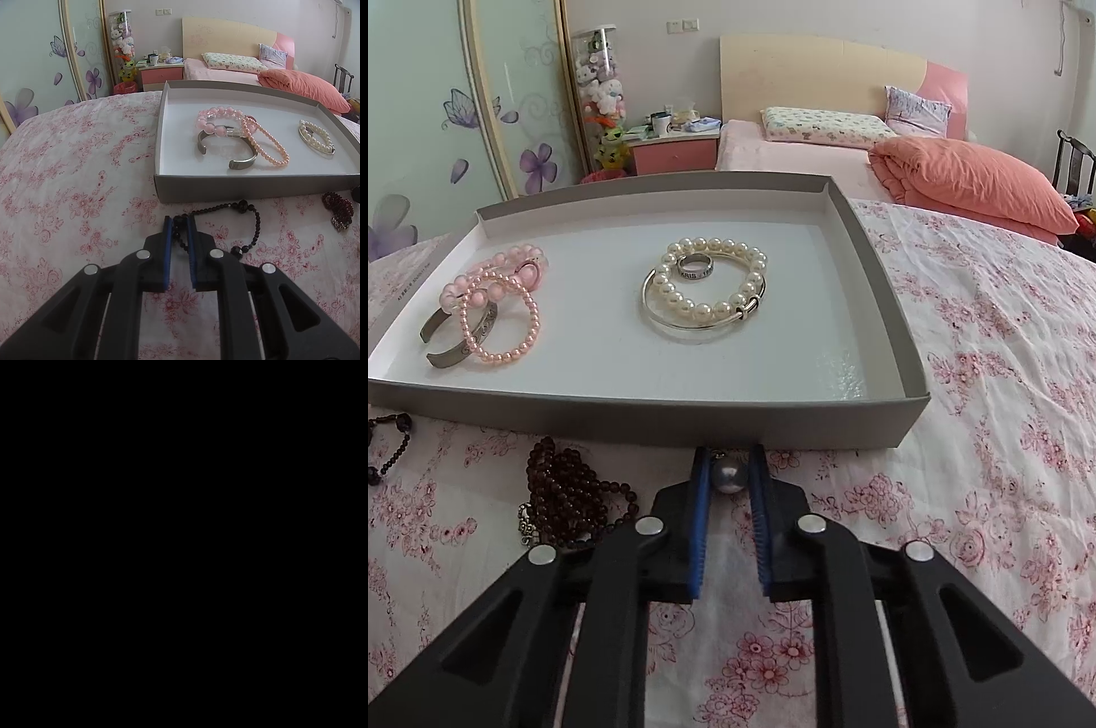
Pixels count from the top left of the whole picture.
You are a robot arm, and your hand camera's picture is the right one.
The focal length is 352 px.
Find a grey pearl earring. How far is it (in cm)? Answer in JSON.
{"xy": [730, 477], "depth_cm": 11.8}
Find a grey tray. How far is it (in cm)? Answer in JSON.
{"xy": [639, 413], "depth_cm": 11.1}
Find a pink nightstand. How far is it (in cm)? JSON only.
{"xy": [674, 151], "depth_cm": 154.4}
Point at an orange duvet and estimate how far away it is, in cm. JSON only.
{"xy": [964, 170], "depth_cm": 73.9}
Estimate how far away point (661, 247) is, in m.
0.227
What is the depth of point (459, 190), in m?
0.894
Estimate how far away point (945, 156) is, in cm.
76.4
